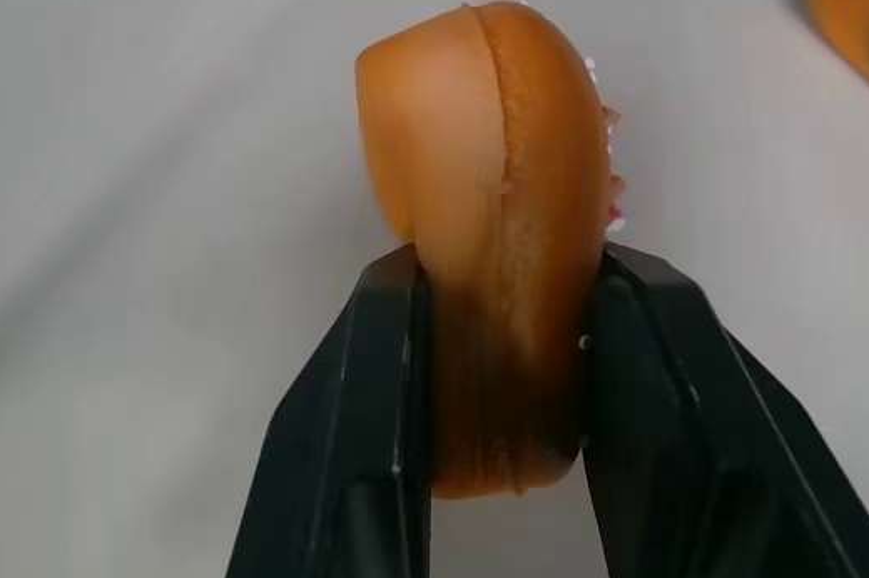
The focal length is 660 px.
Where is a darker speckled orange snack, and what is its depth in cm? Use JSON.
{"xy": [490, 127], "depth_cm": 7.9}
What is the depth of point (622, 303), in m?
0.070
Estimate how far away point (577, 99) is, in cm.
8.3
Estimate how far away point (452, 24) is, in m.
0.088
